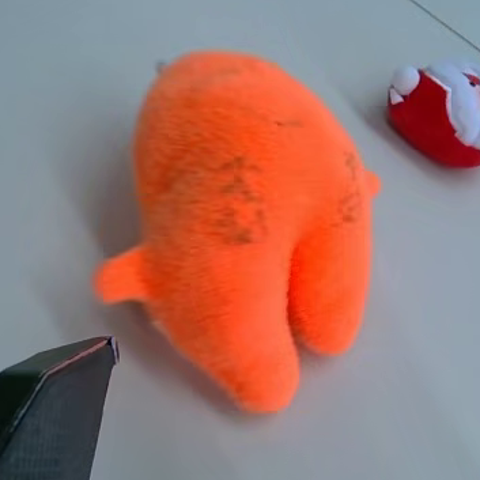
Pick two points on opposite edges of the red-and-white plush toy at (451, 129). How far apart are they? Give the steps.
Physical size ≈ 4.9 cm
Endpoints: (449, 165), (457, 65)
Apparent size = √((457 − 449)² + (165 − 65)²) = 100 px
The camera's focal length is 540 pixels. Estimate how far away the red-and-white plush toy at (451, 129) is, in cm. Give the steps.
Depth = focal length × physical size / apparent size = 540 × 4.9 / 100 = 26.5 cm
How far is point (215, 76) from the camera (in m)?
0.155
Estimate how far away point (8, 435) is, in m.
0.063
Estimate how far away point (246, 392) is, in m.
0.164
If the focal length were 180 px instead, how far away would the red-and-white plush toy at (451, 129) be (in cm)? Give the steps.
Depth = focal length × physical size / apparent size = 180 × 4.9 / 100 = 8.8 cm
